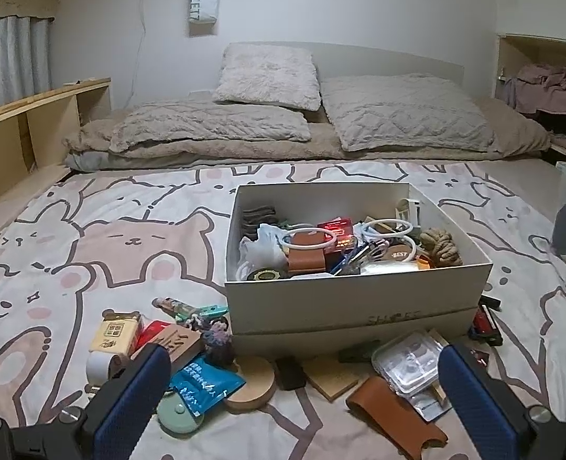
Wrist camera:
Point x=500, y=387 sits 0.07 meters from the camera.
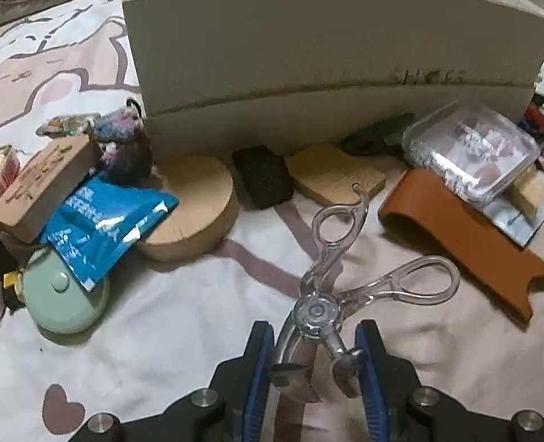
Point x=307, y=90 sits 0.20 meters from the camera.
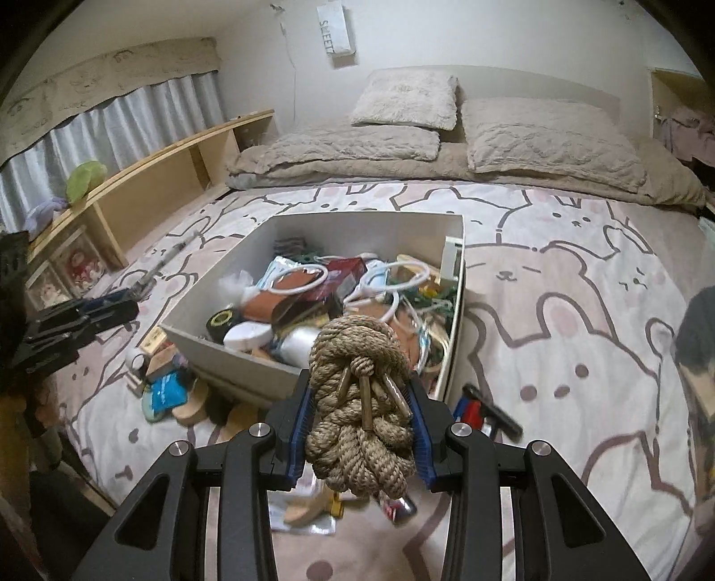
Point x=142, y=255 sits 0.68 meters from the camera.
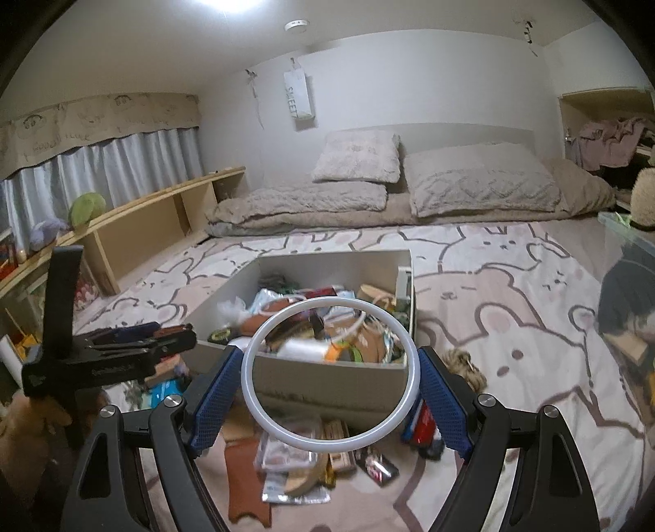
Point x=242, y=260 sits 0.84 meters from the camera.
